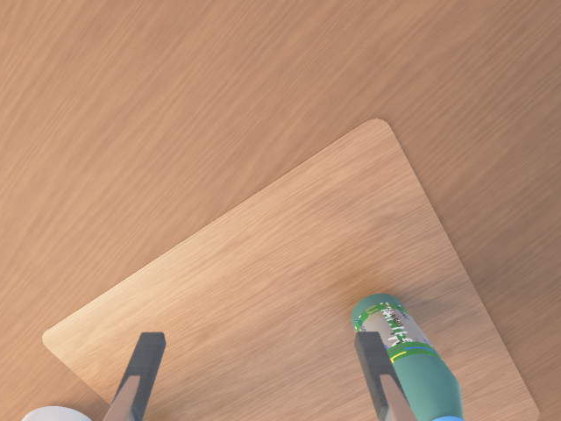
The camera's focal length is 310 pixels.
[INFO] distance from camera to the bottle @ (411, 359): 22.6 centimetres
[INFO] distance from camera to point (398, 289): 30.2 centimetres
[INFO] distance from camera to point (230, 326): 30.3 centimetres
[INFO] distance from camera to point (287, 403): 33.8 centimetres
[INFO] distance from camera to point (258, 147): 25.3 centimetres
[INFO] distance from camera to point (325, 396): 33.9 centimetres
